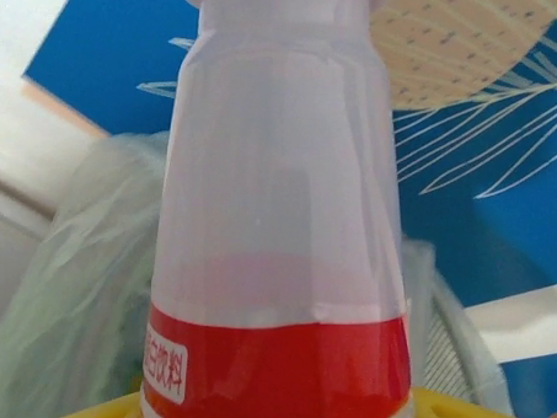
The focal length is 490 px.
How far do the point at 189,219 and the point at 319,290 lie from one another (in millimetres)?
22

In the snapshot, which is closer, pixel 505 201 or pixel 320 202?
pixel 320 202

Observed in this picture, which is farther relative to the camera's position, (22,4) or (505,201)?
(505,201)

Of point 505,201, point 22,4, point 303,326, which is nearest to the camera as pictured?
point 303,326

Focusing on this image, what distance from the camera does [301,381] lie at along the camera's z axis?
64 mm

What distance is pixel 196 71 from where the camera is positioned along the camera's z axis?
79mm

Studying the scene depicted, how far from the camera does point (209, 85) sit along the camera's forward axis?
0.076 metres

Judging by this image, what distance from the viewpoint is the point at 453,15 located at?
25.6 cm

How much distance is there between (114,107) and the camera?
345 mm

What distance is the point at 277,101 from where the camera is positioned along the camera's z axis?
0.237 feet

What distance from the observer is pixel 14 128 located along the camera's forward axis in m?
0.378

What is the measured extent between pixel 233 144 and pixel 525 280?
417 millimetres

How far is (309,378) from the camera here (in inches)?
2.52

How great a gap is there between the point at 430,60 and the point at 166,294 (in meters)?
0.250

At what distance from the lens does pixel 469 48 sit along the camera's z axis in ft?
0.881

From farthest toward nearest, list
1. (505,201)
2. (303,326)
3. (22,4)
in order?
1. (505,201)
2. (22,4)
3. (303,326)

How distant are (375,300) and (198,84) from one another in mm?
43

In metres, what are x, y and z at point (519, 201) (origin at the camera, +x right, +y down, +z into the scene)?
(0.172, -0.005, 0.348)

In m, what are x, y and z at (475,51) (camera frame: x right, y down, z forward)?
(0.107, -0.086, 0.269)

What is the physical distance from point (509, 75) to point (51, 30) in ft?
0.905

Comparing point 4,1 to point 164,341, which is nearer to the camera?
point 164,341

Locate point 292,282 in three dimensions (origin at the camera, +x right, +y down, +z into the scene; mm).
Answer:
(2, 10, 66)
